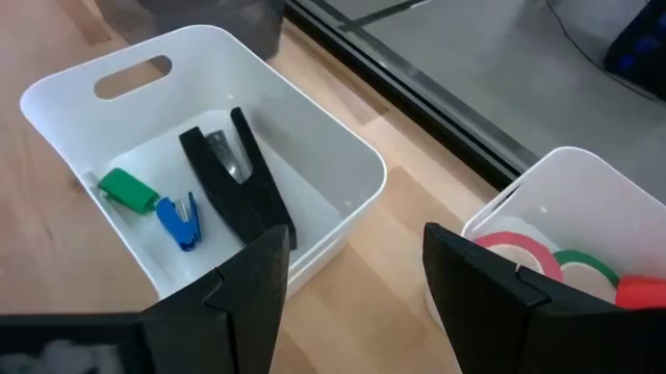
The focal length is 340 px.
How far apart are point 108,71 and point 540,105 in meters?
2.016

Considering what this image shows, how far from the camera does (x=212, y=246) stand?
24.0cm

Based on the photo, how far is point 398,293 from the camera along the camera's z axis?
0.793 feet

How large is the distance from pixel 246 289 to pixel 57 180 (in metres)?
0.277

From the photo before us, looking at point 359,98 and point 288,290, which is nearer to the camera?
point 288,290

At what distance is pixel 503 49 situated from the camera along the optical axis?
2031 millimetres

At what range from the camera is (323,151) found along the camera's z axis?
24.1 centimetres

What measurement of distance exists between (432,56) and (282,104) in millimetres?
1903

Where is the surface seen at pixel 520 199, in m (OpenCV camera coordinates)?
(0.149, 0.010, 0.264)

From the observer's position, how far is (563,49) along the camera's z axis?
82.23 inches

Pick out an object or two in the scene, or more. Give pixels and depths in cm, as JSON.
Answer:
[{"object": "black stapler", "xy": [234, 182], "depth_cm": 23.7}]

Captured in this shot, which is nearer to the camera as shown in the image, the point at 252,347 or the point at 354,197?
the point at 252,347

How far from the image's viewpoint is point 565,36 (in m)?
2.171

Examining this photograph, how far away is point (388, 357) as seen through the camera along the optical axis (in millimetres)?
218

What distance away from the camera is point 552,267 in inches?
7.91

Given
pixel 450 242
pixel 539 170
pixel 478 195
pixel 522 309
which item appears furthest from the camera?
pixel 478 195

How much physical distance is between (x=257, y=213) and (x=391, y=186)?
0.401 ft

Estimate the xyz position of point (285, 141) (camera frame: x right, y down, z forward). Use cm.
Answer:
(-3.7, -3.7, 27.2)
